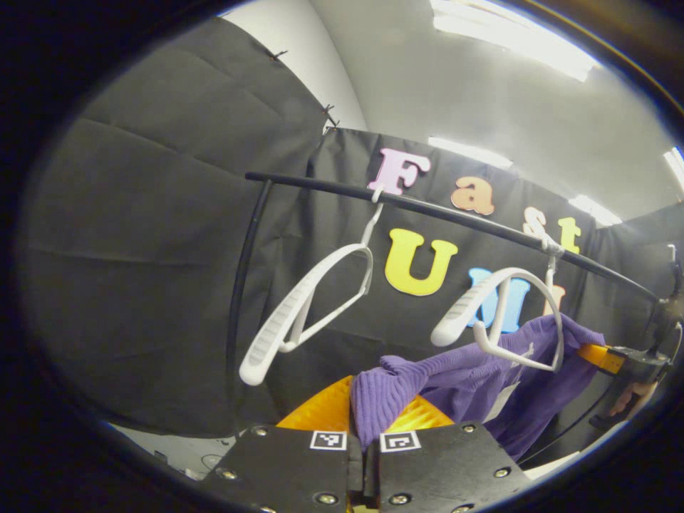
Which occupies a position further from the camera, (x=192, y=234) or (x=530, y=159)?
(x=530, y=159)

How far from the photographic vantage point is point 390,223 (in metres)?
1.02

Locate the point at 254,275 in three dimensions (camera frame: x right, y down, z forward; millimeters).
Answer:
(-368, 88, 904)

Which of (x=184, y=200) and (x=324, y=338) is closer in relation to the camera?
(x=184, y=200)

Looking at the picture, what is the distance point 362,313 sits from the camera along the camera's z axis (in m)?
0.92

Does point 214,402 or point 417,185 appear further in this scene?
point 417,185

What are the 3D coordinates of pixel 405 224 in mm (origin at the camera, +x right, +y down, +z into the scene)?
(290, -168, 1013)

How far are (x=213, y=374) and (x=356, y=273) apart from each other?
810mm

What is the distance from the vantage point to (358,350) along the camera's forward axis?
86.8 centimetres

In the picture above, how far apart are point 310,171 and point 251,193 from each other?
1.229 feet

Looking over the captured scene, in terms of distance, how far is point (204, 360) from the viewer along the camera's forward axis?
0.69 metres

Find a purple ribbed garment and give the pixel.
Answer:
(474, 381)

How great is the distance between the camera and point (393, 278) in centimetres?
96.2

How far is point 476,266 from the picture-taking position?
2.988ft

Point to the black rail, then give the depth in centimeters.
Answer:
[457,216], 27.7 centimeters

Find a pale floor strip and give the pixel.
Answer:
(187,449)

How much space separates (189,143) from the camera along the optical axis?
0.52 m

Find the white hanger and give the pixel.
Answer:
(509, 307)

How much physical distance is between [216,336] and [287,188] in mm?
799

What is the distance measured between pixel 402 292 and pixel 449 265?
263mm

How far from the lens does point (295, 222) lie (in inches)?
40.55
